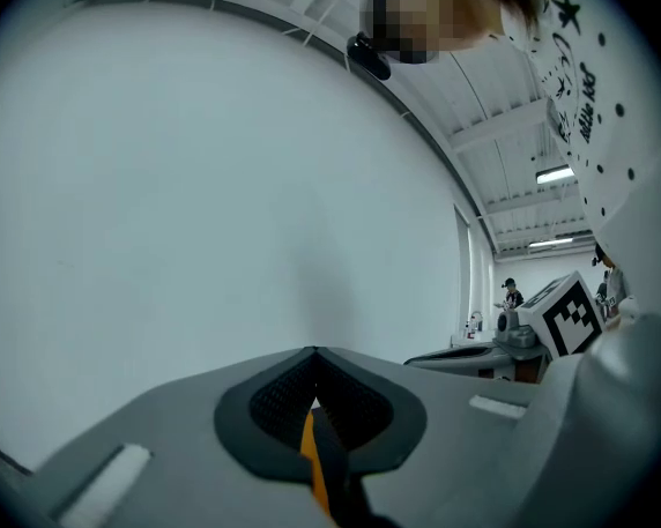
**Question:** Where along the depth axis is pixel (415, 125), counting from the camera? In mm, please. Roughly is fine. Format: JSON
**Answer:** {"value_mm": 1416}

**Question:** checking depth order, pixel (460, 198) or pixel (177, 210) nearer the camera? Format: JSON
**Answer:** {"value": "pixel (177, 210)"}

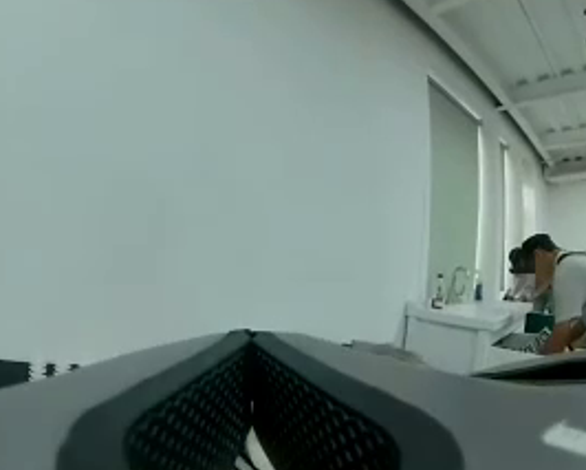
**Question:** Where along the depth axis is pixel (448, 250), counting from the camera? In mm, please. Roughly is fine. Format: JSON
**Answer:** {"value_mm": 2534}

**Question:** checking depth order, pixel (254, 206) or pixel (7, 343) nearer the camera? Format: JSON
**Answer:** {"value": "pixel (7, 343)"}

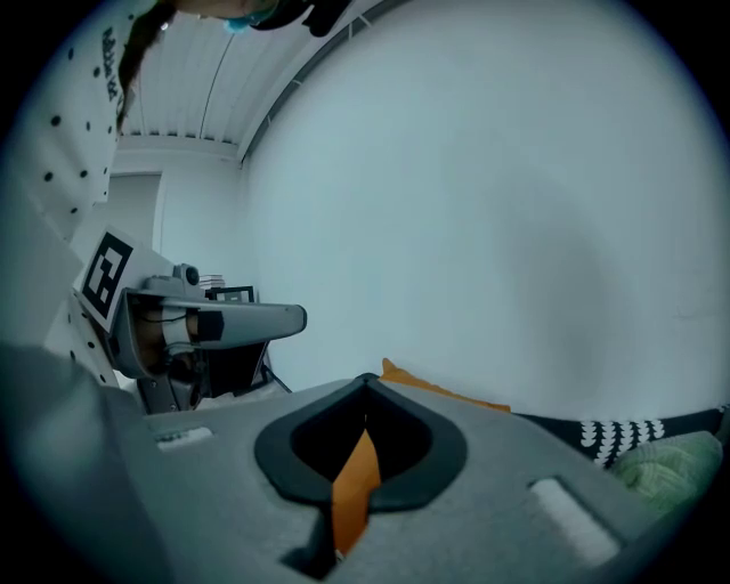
**Question:** Where along the depth axis is pixel (519, 224), counting from the camera? In mm, please. Roughly is fine. Format: JSON
**Answer:** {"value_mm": 300}

**Question:** checking depth order, pixel (272, 220) or pixel (243, 232) nearer the camera? Format: JSON
**Answer:** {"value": "pixel (272, 220)"}

